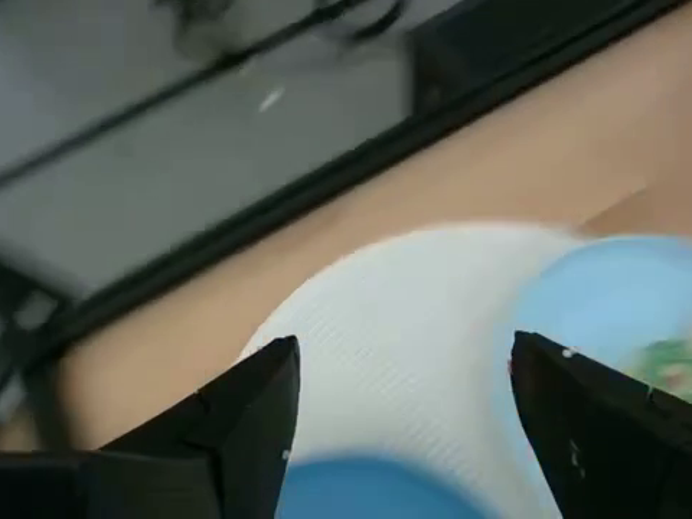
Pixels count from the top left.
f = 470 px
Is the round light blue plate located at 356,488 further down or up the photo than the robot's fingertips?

down

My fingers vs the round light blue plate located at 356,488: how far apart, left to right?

0.01 m left

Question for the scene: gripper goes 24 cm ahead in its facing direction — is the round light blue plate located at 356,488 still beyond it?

no

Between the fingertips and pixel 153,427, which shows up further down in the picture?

pixel 153,427

